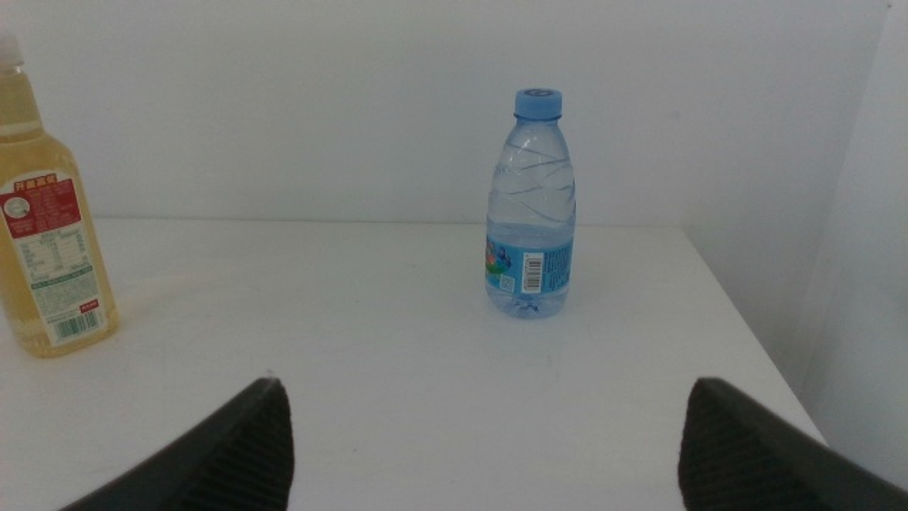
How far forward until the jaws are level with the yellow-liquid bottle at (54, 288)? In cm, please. 28.1 cm.
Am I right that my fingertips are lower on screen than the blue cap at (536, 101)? Yes.
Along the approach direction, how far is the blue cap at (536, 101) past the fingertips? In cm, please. 33.3 cm.
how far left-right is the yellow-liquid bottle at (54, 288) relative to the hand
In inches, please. Left 10.4 in.
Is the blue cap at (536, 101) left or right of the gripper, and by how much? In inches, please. Right 1.9 in.
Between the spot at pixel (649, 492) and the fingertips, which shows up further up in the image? The fingertips.
